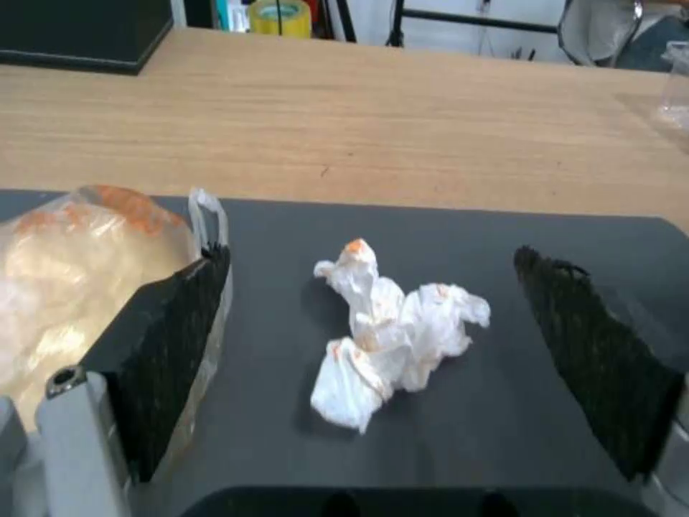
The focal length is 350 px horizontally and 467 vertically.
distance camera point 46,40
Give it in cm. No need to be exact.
30 centimetres
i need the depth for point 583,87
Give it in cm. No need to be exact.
44 centimetres
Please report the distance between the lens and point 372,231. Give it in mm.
215 millimetres
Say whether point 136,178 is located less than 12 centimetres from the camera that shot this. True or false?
false
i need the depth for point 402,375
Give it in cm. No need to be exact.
14 centimetres
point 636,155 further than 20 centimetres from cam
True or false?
true
